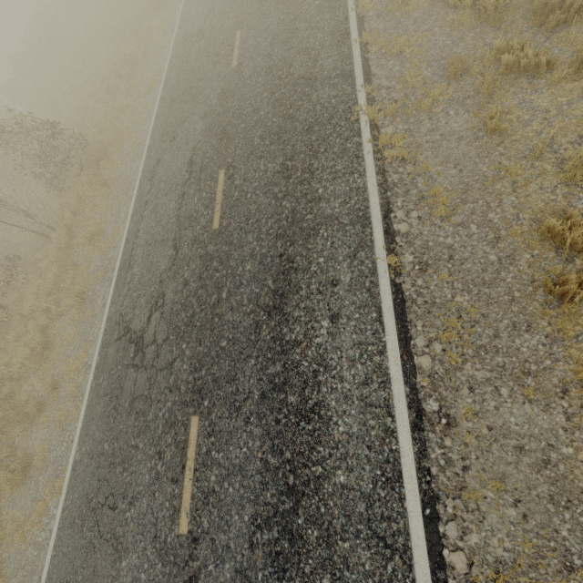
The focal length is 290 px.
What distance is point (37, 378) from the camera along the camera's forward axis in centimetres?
847

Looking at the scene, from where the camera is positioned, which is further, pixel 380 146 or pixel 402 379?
pixel 380 146

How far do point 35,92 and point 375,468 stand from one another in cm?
2734

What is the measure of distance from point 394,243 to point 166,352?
514 cm

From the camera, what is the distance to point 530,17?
5.48 m

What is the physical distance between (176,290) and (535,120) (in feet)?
24.7

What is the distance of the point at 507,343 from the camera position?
397 cm

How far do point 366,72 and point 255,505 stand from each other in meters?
8.89

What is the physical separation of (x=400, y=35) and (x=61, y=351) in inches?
473

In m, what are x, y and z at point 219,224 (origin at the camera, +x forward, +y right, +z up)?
(6.89, -1.71, 1.58)

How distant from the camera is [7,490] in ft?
22.6

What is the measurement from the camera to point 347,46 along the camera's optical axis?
283 inches

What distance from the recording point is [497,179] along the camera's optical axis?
4.75 m

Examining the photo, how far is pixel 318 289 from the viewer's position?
17.2 ft

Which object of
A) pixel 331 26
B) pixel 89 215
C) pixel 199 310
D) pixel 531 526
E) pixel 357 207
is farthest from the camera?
pixel 89 215

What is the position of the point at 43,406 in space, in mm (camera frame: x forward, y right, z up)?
(8000, -6812, -3162)

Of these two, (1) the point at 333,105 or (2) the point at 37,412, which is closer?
(1) the point at 333,105

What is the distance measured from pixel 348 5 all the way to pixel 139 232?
8329 mm

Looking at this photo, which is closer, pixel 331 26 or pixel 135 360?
pixel 135 360

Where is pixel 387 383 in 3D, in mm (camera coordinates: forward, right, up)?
(4305, 1419, -1352)

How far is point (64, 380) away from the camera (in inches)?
310

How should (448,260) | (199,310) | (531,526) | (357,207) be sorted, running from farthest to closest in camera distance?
(199,310) → (357,207) → (448,260) → (531,526)

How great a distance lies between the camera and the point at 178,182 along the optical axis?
8273 millimetres
